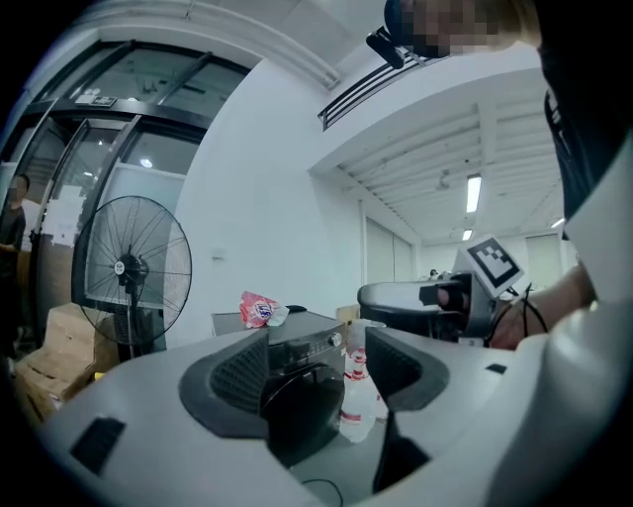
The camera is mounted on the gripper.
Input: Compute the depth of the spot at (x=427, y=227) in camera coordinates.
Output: Approximately 363.4 centimetres.
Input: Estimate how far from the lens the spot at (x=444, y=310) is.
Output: About 11.2 centimetres.
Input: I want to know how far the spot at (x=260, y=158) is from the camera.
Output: It's 135.4 centimetres away.
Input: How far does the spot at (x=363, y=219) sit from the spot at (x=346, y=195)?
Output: Somewhere around 51.0 centimetres.
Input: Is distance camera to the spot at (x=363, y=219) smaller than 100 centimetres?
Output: No.
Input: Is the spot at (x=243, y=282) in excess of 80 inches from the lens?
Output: No.
